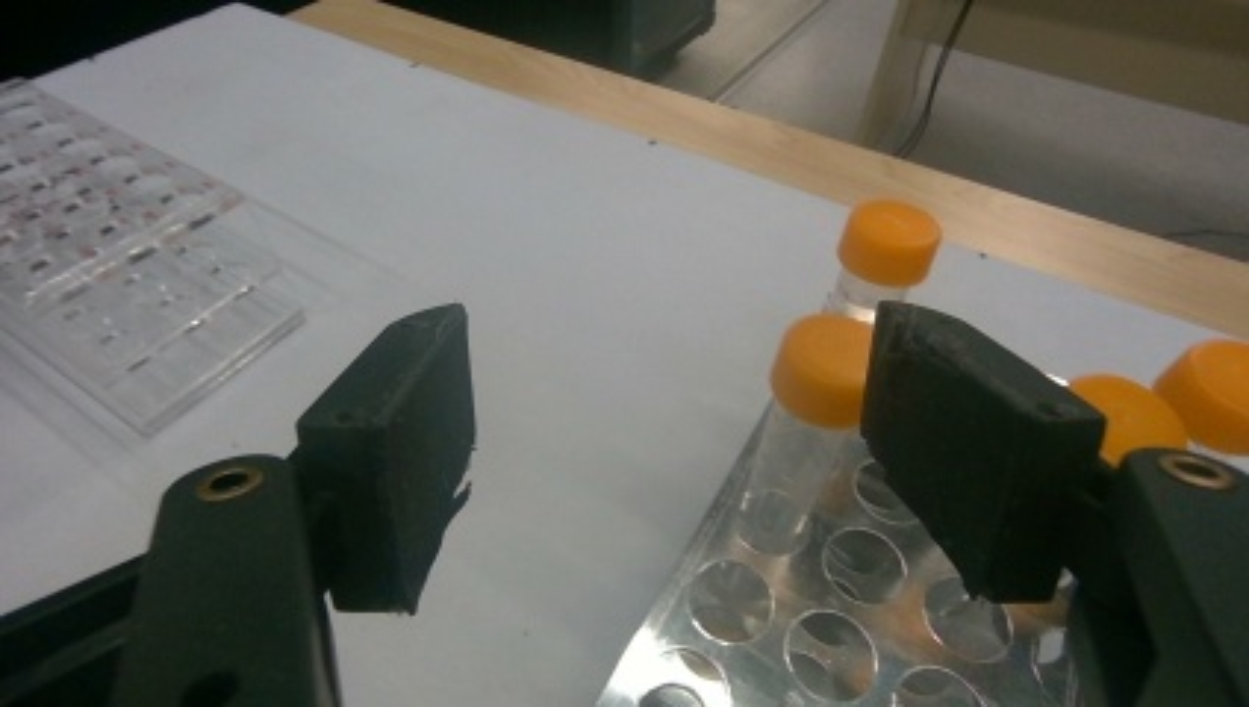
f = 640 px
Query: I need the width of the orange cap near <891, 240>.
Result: My estimate is 2.0 cm.
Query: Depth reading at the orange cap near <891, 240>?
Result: It's about 14.0 cm away.
